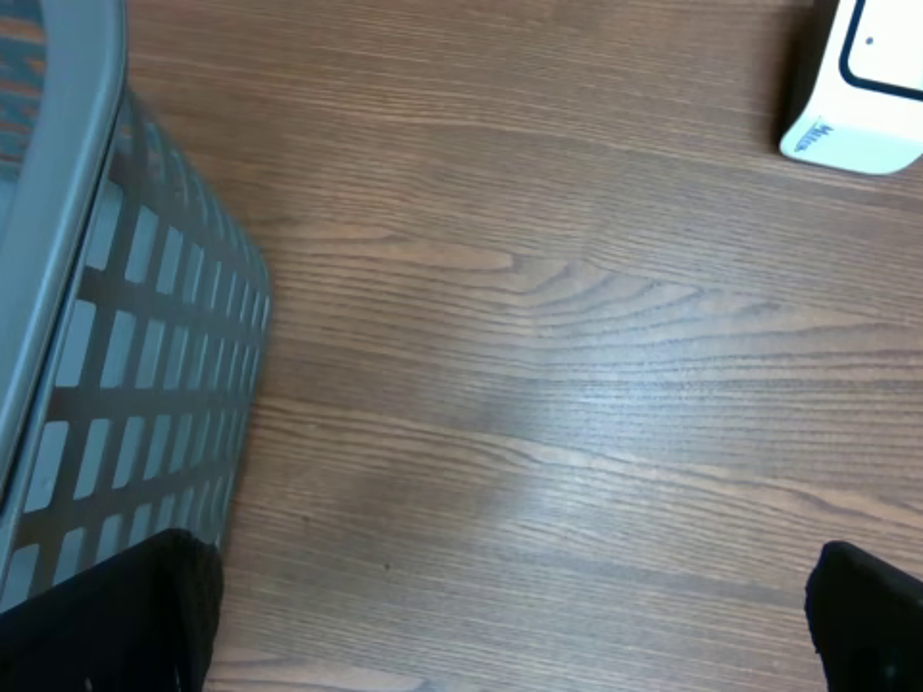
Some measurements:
<question>Is the gap between the fingertips and the grey basket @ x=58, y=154 smaller than 0.2 m?</question>
<answer>Yes</answer>
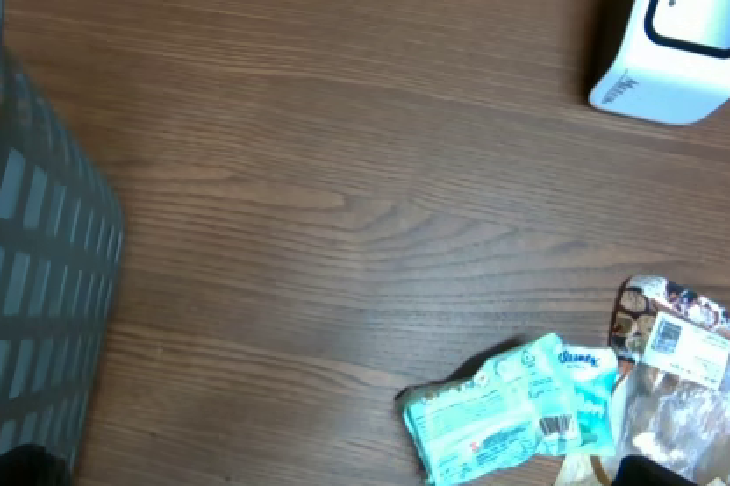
<question>Is the gap between the fingertips and the white barcode scanner smaller than 0.28 m?</question>
<answer>No</answer>
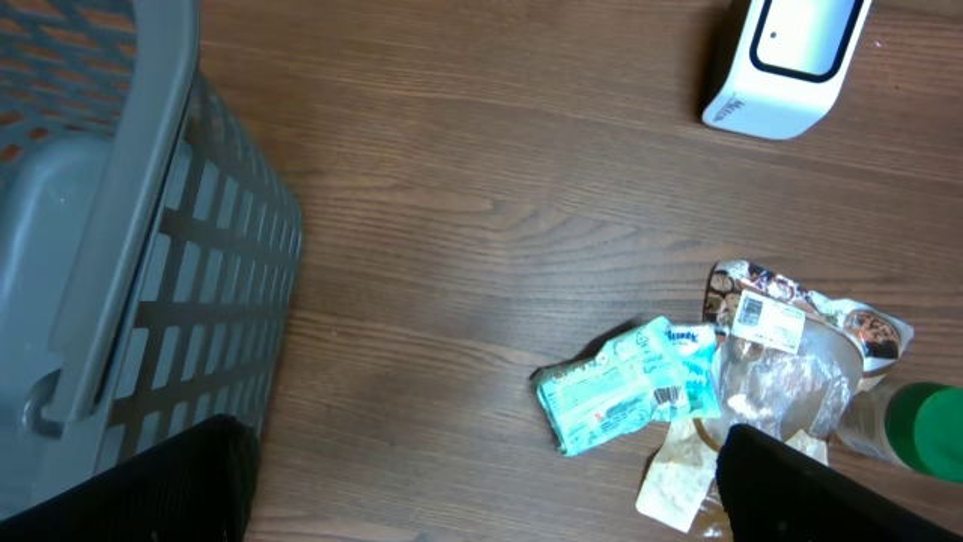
<question>Is the gap between the fingertips and the white barcode scanner smaller than 0.6 m?</question>
<answer>Yes</answer>
